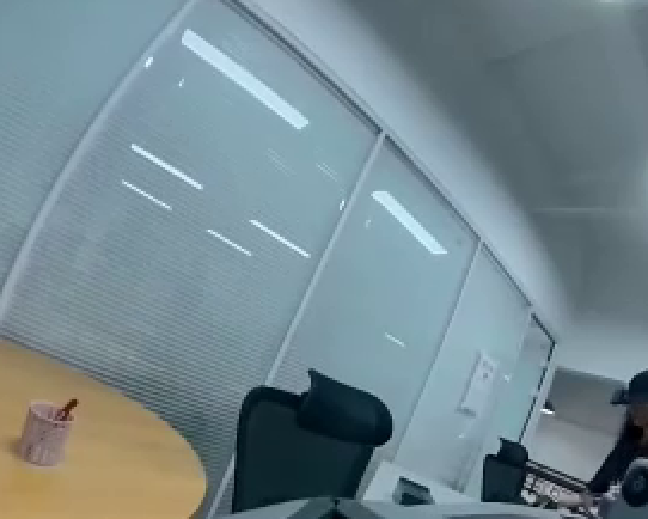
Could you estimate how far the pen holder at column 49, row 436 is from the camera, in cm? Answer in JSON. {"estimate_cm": 49.7}
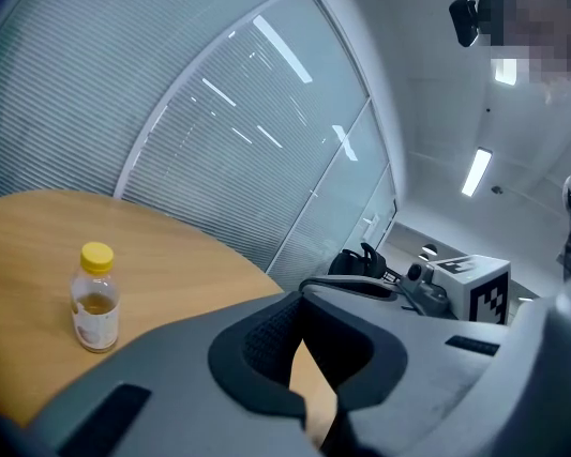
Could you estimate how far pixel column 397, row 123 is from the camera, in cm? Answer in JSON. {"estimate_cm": 166.2}
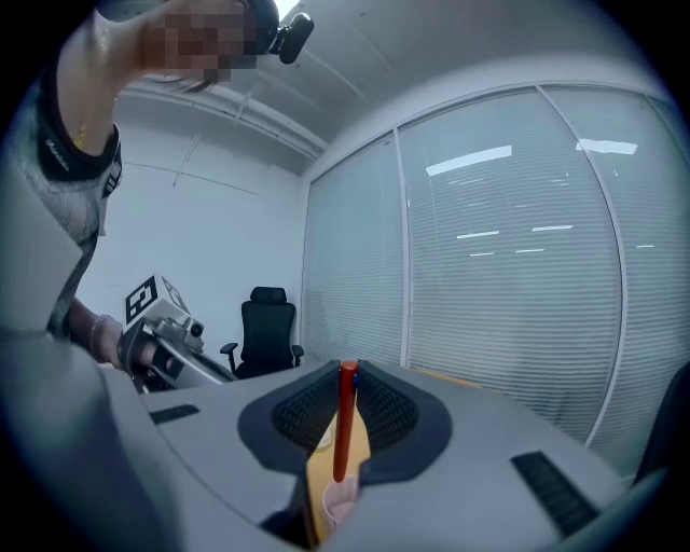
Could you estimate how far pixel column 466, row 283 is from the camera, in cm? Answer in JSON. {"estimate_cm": 67.4}
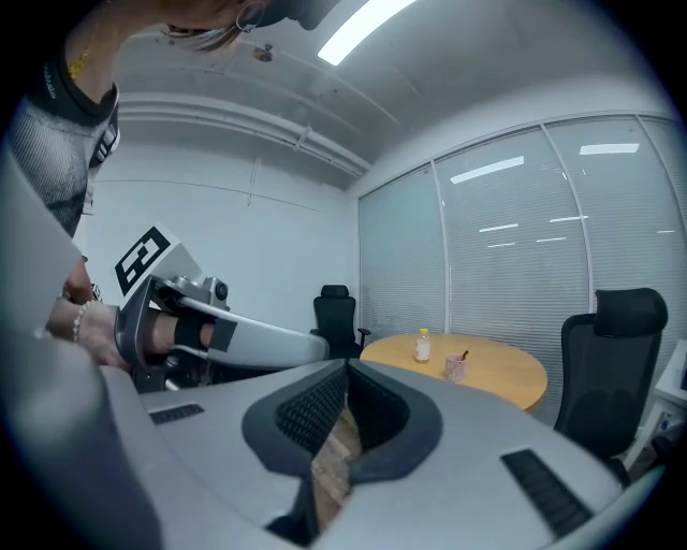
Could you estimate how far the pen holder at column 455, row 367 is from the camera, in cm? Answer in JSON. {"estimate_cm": 51.9}
